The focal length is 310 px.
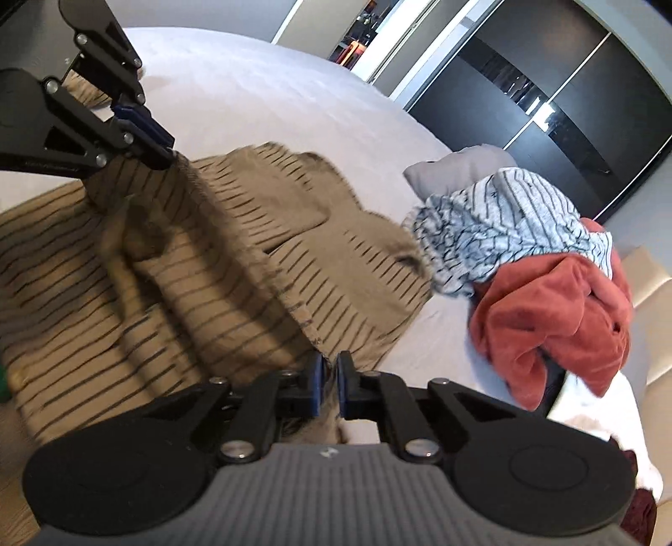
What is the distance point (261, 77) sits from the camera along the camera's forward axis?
26.84 inches

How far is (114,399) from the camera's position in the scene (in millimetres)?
153

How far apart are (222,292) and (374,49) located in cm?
404.2

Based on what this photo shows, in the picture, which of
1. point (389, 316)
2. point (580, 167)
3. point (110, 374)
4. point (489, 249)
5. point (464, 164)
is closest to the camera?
point (110, 374)

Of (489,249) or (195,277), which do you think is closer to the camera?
(195,277)

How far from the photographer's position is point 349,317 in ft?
1.030

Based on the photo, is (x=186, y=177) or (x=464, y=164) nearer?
(x=186, y=177)

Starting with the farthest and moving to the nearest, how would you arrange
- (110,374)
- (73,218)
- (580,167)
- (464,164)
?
(580,167), (464,164), (73,218), (110,374)

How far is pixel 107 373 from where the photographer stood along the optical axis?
0.519ft

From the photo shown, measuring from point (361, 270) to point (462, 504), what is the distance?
321mm

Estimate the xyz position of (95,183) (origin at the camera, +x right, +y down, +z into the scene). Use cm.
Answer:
(-18.3, -7.6, 18.5)

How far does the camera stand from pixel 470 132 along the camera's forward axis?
2122mm

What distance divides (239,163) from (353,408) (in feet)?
1.099

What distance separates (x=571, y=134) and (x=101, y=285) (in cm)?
273.3

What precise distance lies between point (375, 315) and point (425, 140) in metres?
1.143

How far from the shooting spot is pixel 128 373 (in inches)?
6.58

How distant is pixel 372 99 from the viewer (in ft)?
3.931

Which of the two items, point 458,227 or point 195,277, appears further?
point 458,227

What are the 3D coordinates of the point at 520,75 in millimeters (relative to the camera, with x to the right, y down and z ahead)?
(1447, -1583, 1698)

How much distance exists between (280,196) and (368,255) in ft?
0.423

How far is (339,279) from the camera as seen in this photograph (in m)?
0.332

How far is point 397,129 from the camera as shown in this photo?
3.465ft

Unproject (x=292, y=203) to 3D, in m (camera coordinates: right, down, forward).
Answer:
(-0.046, -0.092, 0.357)
